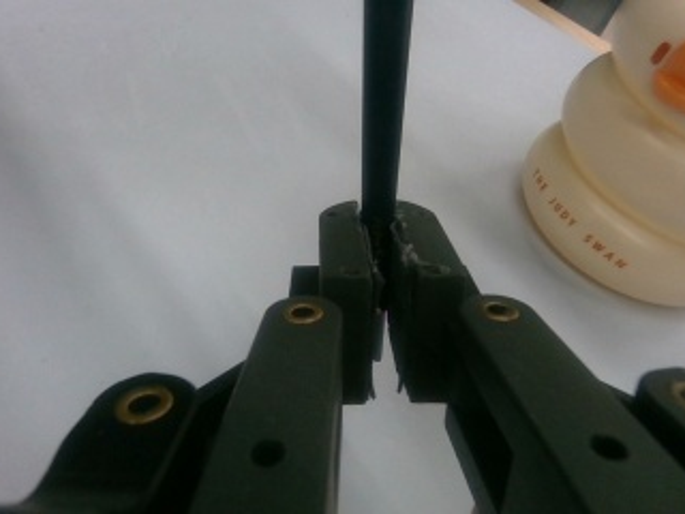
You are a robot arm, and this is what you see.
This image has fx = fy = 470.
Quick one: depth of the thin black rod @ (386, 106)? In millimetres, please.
91 millimeters.
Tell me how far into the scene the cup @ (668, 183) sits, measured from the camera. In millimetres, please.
151 millimeters.
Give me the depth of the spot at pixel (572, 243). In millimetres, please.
183 millimeters.
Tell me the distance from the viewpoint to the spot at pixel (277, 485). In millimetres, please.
47 millimeters.
